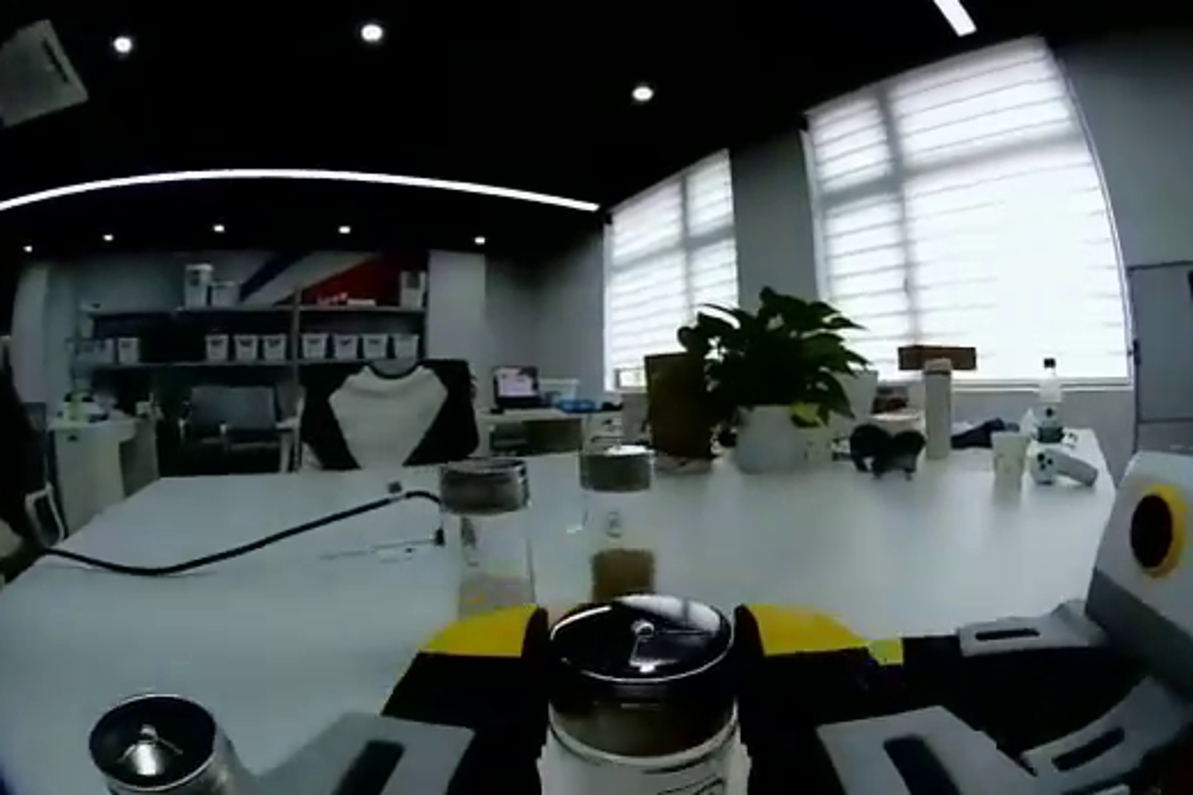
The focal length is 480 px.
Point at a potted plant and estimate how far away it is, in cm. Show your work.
Location: (775, 362)
Endpoints: (712, 406), (845, 344)
Size in pixels = sqrt((845 - 712)**2 + (406 - 344)**2) = 147 px
True size ~ 29.3 cm
Distance = focal length * true size / size in pixels = 480 * 29.3 / 147 = 95.7 cm
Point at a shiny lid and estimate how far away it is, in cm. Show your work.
Location: (618, 469)
Endpoints: (581, 468), (652, 468)
Size in pixels = 652 - 581 = 71 px
True size ~ 4.7 cm
Distance = focal length * true size / size in pixels = 480 * 4.7 / 71 = 31.8 cm
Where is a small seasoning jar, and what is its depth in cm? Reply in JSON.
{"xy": [643, 711], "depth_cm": 8.2}
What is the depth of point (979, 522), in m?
0.463
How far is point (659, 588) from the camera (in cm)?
37.7
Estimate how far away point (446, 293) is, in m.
4.839
